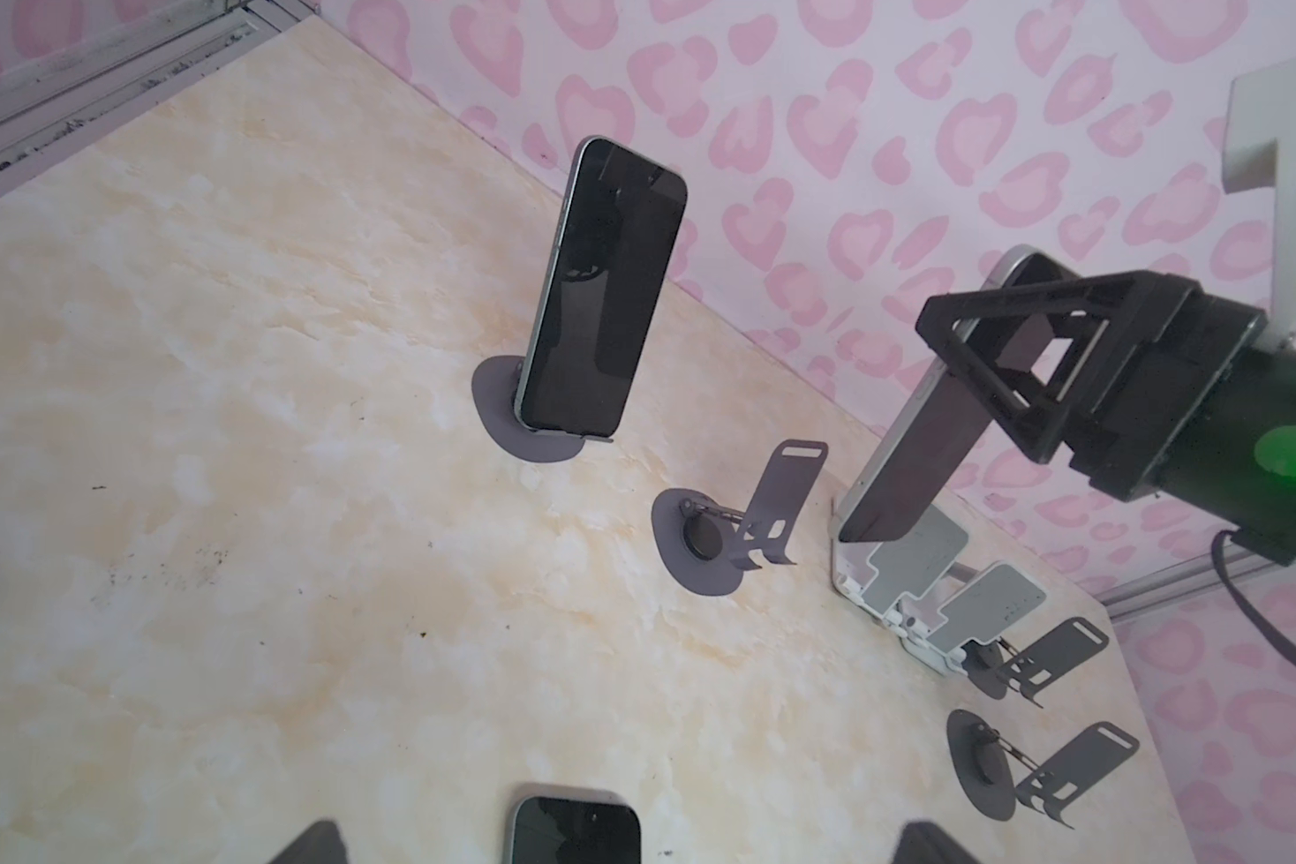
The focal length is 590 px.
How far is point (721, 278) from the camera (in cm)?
61.9
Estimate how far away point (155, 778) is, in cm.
22.4
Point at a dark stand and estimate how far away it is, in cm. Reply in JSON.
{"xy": [1055, 780], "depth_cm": 45.1}
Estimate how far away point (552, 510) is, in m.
0.383
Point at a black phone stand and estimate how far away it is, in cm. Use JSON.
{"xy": [696, 527], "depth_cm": 43.9}
